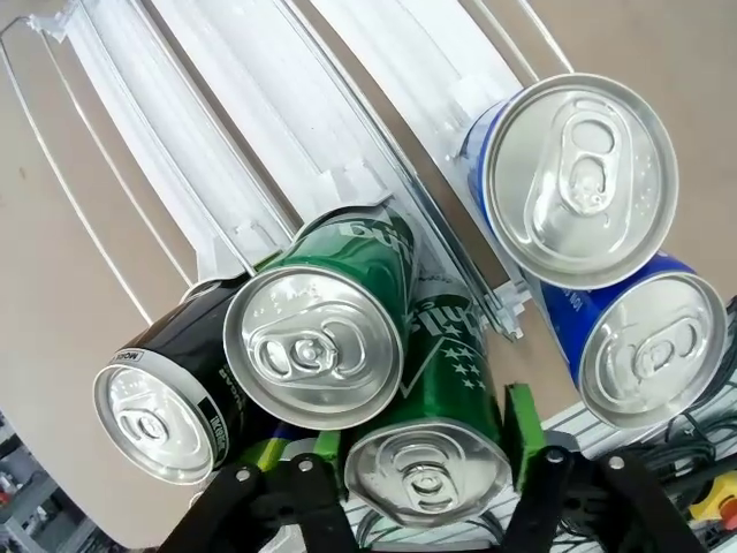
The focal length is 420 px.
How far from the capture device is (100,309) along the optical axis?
30.0 centimetres

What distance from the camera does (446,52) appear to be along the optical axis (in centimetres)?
19.7

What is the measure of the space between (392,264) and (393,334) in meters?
0.026

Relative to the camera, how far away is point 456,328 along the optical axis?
0.158m

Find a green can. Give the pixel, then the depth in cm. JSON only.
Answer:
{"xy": [425, 486], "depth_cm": 11.1}

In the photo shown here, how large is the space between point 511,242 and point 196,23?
0.235 m

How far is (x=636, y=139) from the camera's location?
8.0cm

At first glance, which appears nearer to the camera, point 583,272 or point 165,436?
point 583,272

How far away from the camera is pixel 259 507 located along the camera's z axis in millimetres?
94

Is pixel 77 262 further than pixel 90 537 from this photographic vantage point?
No

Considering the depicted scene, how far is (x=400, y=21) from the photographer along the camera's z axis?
0.195m

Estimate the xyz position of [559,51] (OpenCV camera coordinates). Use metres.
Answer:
(0.108, -0.127, 0.192)

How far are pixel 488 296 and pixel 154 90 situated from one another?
24.9 centimetres

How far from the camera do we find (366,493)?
0.117 m

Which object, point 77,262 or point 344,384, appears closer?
point 344,384

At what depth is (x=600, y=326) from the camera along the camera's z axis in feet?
0.316

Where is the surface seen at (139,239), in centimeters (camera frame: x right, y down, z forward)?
(-16.4, -2.9, 27.0)

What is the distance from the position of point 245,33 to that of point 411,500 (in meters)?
0.246
